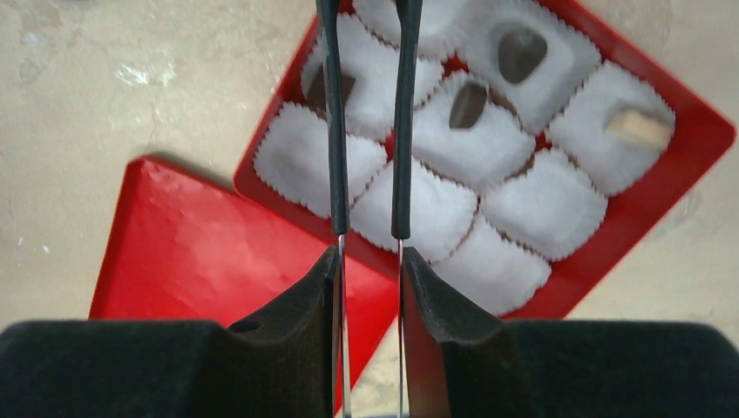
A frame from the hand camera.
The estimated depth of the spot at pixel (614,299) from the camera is 33.5 cm.
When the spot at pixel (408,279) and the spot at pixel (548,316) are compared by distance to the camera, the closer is the spot at pixel (408,279).
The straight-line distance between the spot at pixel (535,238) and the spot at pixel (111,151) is 34.3 cm.
